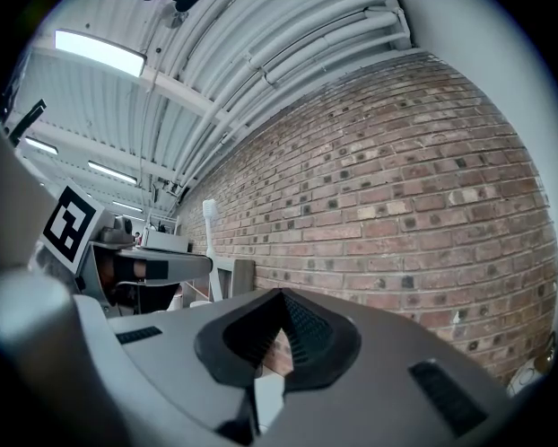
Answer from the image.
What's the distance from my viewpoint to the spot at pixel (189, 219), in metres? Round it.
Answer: about 1.99 m
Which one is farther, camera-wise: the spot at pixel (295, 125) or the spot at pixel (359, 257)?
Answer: the spot at pixel (295, 125)
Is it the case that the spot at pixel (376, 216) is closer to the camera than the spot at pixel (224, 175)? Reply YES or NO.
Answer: YES
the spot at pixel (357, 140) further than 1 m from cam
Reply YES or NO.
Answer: NO
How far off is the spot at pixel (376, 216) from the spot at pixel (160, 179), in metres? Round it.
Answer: about 4.10 m
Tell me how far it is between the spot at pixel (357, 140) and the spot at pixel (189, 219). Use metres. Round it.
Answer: about 2.36 m
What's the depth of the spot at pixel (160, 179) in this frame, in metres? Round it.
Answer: about 2.65 m
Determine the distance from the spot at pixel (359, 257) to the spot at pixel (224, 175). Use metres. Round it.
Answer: about 1.46 m
